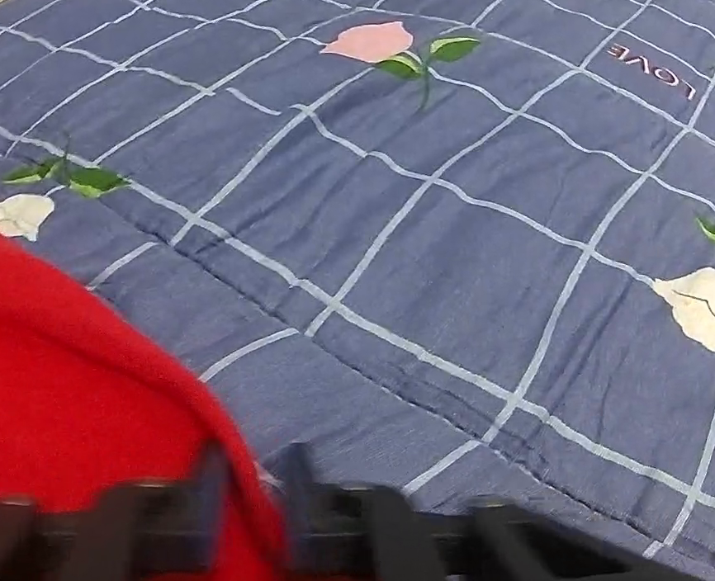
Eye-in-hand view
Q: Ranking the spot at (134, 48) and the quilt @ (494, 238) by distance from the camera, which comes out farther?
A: spot at (134, 48)
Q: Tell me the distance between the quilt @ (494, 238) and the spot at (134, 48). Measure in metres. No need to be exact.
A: 0.23
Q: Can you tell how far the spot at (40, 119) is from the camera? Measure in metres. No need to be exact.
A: 0.28
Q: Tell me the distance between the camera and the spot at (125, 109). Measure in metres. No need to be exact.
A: 0.27
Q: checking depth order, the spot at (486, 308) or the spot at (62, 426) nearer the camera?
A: spot at (62, 426)
